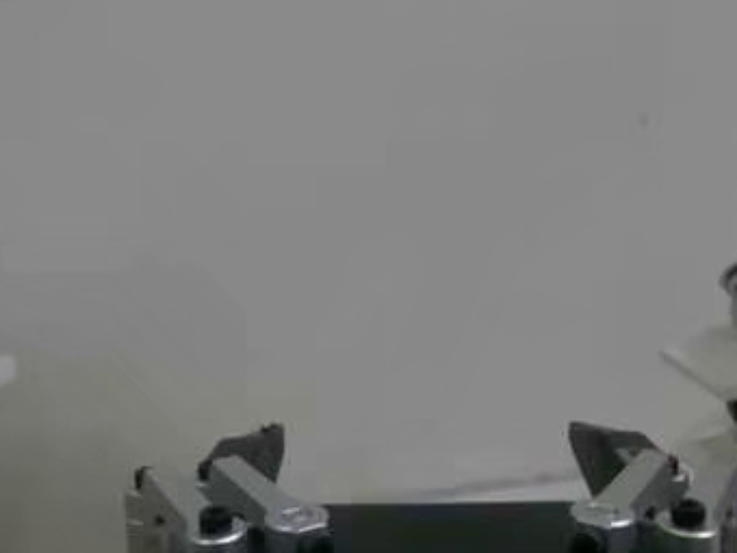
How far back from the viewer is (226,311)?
0.70 m

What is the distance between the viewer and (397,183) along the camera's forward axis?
671 millimetres

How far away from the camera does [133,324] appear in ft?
2.34

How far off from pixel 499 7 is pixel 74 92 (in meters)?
0.41

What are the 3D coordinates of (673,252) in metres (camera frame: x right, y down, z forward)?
(0.285, -0.022, 0.661)

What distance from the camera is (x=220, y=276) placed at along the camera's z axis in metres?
0.70

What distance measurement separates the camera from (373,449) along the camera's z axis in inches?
27.96

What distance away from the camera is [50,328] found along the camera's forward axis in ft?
2.36

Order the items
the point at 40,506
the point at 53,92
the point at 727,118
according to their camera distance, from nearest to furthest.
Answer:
1. the point at 727,118
2. the point at 53,92
3. the point at 40,506

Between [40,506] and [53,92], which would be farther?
[40,506]

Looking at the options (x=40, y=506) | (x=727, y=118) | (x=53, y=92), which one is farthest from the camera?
(x=40, y=506)

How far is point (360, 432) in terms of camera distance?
2.326ft

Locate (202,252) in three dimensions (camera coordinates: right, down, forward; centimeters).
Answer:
(-16.0, -2.3, 69.6)

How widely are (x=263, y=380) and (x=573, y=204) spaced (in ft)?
1.12

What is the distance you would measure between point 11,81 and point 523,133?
0.49 meters

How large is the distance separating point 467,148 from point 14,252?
455mm

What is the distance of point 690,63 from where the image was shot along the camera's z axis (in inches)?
25.06

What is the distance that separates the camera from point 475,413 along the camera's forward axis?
0.70 meters

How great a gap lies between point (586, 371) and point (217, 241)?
0.38 m

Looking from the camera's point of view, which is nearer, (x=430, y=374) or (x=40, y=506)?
(x=430, y=374)

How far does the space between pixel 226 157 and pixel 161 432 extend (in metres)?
0.28

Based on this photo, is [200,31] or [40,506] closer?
[200,31]

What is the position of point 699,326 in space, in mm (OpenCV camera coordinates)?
(314, 47, 668)
